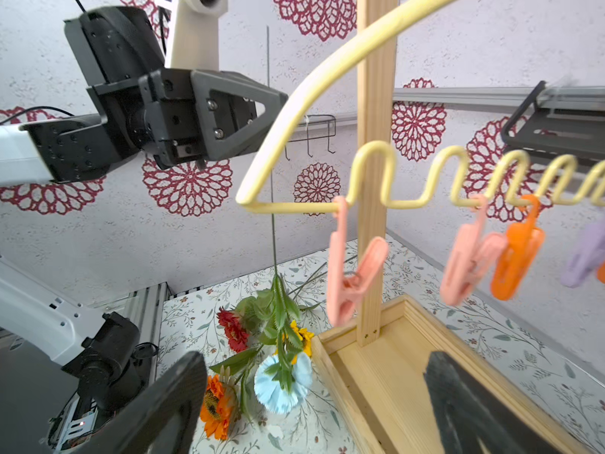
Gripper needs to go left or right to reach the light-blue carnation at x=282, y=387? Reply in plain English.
I'd say left.

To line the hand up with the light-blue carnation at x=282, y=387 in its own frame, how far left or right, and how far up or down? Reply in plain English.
You'd move 2 inches left and 10 inches down.

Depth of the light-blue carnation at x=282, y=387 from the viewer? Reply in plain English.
13 inches.

